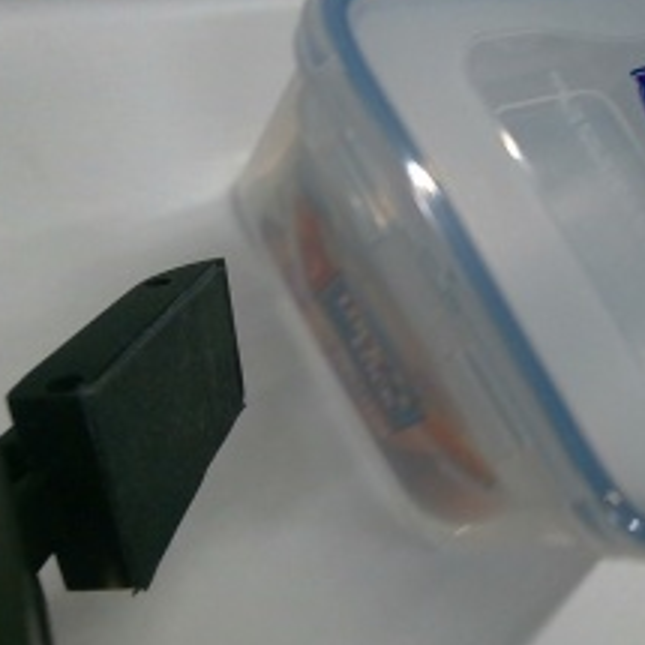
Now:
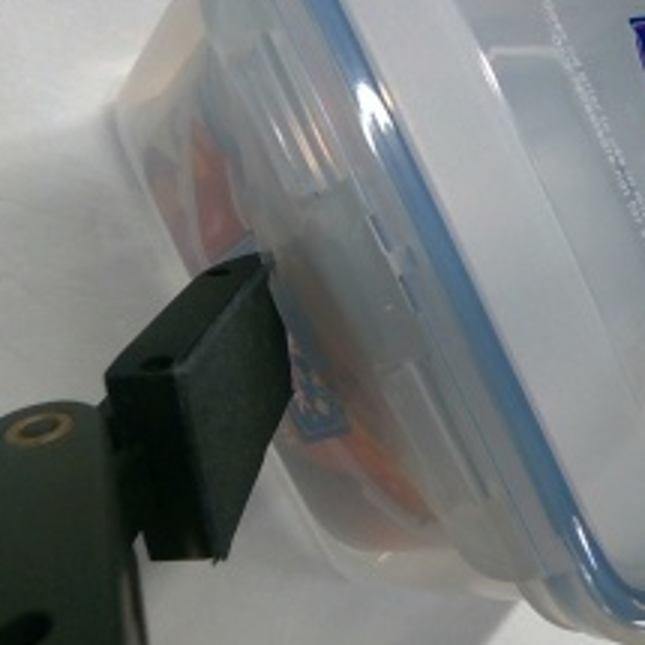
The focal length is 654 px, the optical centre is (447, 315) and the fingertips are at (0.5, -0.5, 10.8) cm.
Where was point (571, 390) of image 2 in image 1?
[587, 367]
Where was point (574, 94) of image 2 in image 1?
[579, 142]
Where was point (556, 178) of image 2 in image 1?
[570, 209]
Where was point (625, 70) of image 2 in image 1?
[627, 114]
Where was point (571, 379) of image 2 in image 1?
[587, 359]
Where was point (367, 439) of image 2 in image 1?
[439, 421]
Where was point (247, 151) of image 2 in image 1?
[334, 213]
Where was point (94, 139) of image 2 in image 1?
[222, 212]
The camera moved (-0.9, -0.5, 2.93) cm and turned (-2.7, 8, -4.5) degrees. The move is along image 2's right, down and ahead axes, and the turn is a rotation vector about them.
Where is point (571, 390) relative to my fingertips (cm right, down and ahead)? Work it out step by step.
Same point in image 1: (587, 367)
Lens distortion: small
Without the rotation = (587, 367) rotated by (2.7, -8, 4.5) degrees = (490, 342)
Disparity in x = 490 − 571 = -81 px
Pixels from centre = 490 − 447 = 43 px
Depth = (focal length × move right − pixels from centre × move ahead) ÷ disparity = (654 × (-0.9) − 43 × 2.93) ÷ (-81) = (-588.6 − 125.99) ÷ (-81) = -714.59 ÷ (-81) = 8.8 cm
Right of the camera = (x − centre x) × depth ÷ focal length = (571 − 447) × 8.8 ÷ 654 = 1.7 cm
Down from the camera = (y − centre y) × depth ÷ focal length = (390 − 315) × 8.8 ÷ 654 = 1.0 cm
Offset = (right, down, depth) − fingertips = (1.7, 1.0, 8.8) − (0.5, -0.5, 10.8) = (1.2, 1.5, -2.0) cm
Between the fingers? yes
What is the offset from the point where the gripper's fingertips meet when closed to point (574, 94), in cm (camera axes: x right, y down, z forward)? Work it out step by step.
Same point in image 1: (579, 142)
Lens distortion: small
Without the rotation = (579, 142) rotated by (2.7, -8, 4.5) degrees = (501, 120)
Disparity in x = 501 − 574 = -73 px
Pixels from centre = 501 − 447 = 54 px
Depth = (focal length × move right − pixels from centre × move ahead) ÷ disparity = (654 × (-0.9) − 54 × 2.93) ÷ (-73) = (-588.6 − 158.22) ÷ (-73) = -746.82 ÷ (-73) = 10.2 cm
Right of the camera = (x − centre x) × depth ÷ focal length = (574 − 447) × 10.2 ÷ 654 = 2.0 cm
Down from the camera = (y − centre y) × depth ÷ focal length = (94 − 315) × 10.2 ÷ 654 = -3.4 cm
Offset = (right, down, depth) − fingertips = (2.0, -3.4, 10.2) − (0.5, -0.5, 10.8) = (1.5, -2.9, -0.6) cm
Between the fingers? no
